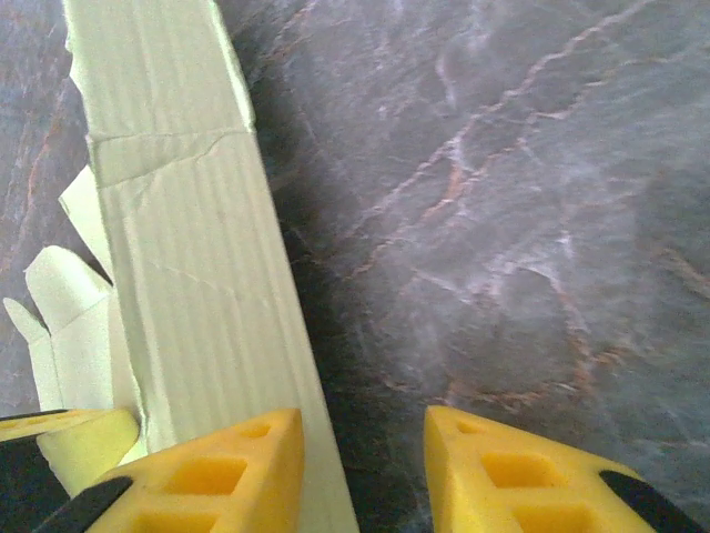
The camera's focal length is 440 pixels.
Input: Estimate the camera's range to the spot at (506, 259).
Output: The spot at (506, 259) is at a depth of 94 millimetres.
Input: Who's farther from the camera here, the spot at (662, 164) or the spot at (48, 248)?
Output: Depth comparison of the spot at (662, 164) and the spot at (48, 248): the farther is the spot at (48, 248).
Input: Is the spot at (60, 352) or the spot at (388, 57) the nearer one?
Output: Checking the spot at (60, 352) against the spot at (388, 57), the one with less depth is the spot at (388, 57).
